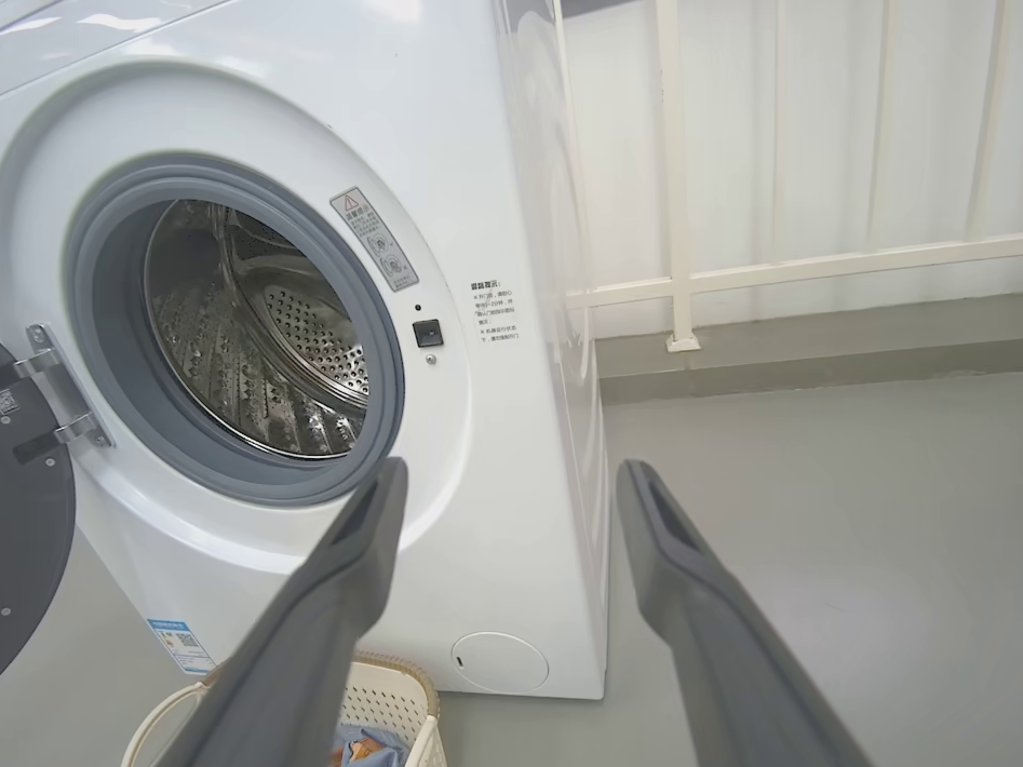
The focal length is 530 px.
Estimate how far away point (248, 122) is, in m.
0.363
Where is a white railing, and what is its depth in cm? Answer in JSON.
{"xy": [682, 284], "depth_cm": 111.4}
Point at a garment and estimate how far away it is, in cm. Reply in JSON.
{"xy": [364, 749], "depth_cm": 51.4}
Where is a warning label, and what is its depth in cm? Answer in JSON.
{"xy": [350, 203], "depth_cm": 37.7}
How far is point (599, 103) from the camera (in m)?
1.022
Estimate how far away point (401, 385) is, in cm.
44.5
